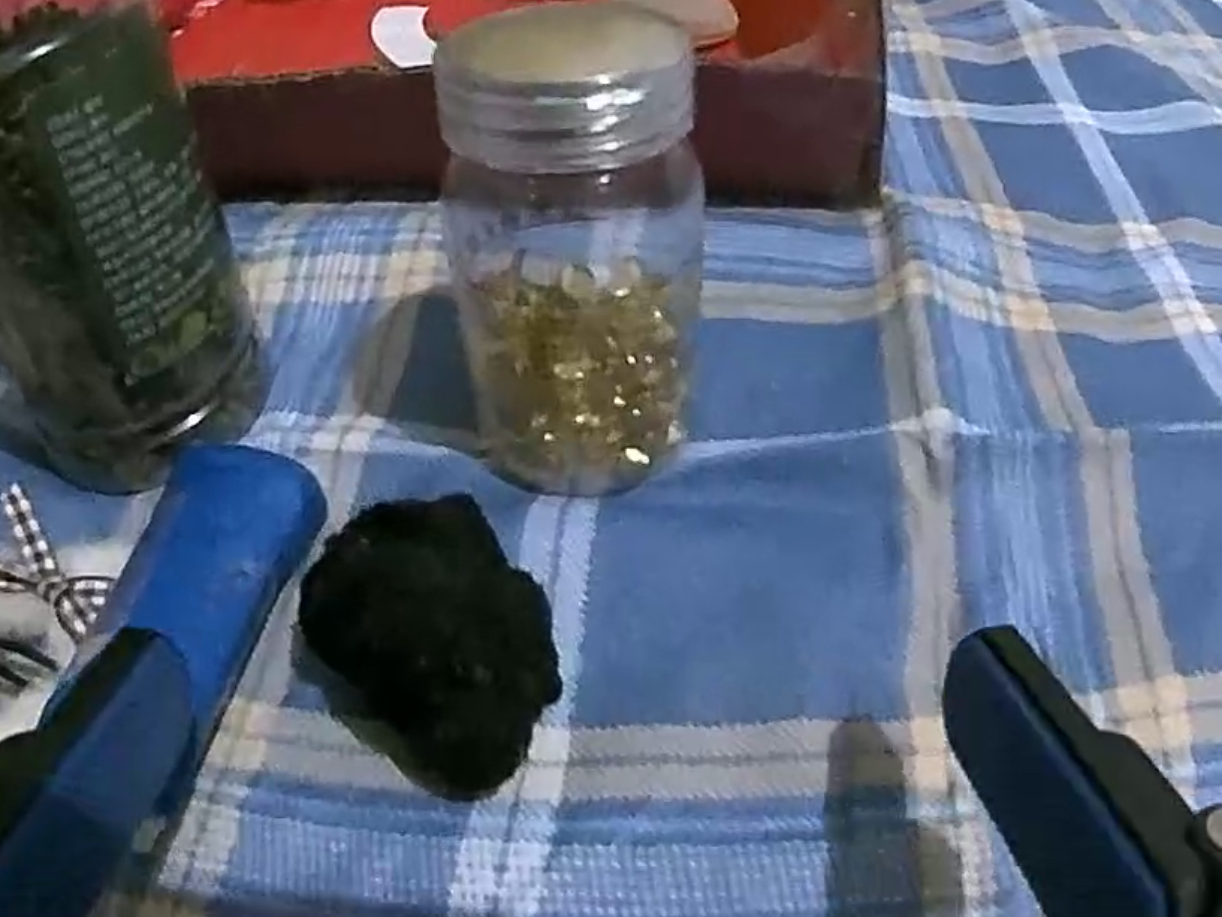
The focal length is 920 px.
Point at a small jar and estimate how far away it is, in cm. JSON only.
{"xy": [564, 106], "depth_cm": 12.3}
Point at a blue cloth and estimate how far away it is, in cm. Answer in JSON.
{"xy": [1179, 370], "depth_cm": 17.8}
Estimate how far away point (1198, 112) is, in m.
0.260
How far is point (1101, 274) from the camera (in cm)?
20.7
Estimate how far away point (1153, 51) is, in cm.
30.5
